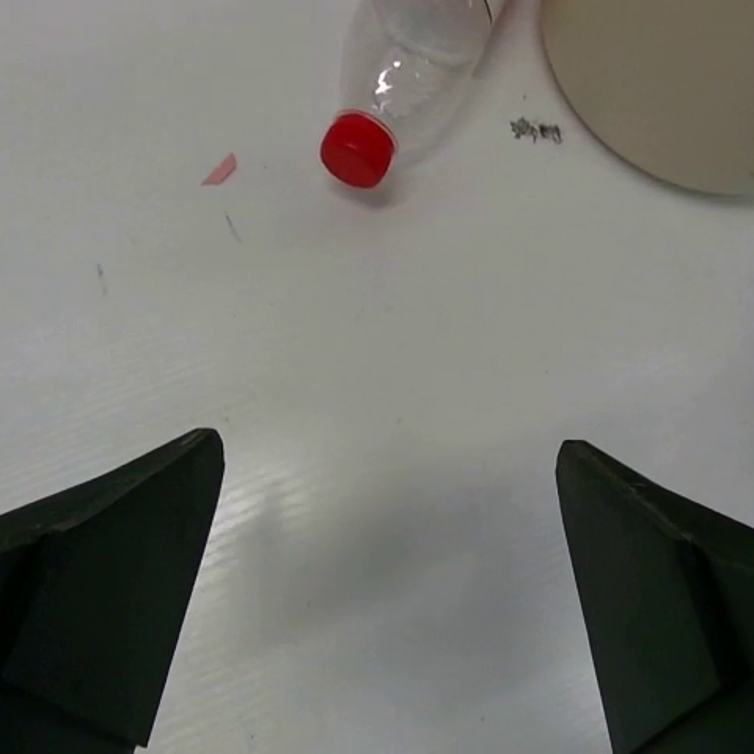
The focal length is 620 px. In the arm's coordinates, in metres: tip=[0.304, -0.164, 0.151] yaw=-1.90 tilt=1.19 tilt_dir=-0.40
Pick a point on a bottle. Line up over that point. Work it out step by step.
Bottle: at (413, 51)
Where the gripper would land: (348, 506)
Error right in the picture ≈ 0.020 m
Error up in the picture ≈ 0.208 m
Picture right, in the arm's axes = (cos(yaw), sin(yaw)) = (cos(-1.90), sin(-1.90)) = (-0.323, -0.946)
Picture up, in the arm's axes = (-sin(yaw), cos(yaw)) = (0.946, -0.323)
Move = error right * picture right + error up * picture up = 0.020 * (-0.323, -0.946) + 0.208 * (0.946, -0.323) = (0.190, -0.086) m
Goal = tip + move = (0.304, -0.164) + (0.190, -0.086) = (0.494, -0.250) m
Length of the move = sqrt(0.190^2 + (-0.086)^2) = 0.209 m
Lined up before moving (within 0.02 m)? 0.209 >= 0.02, so no
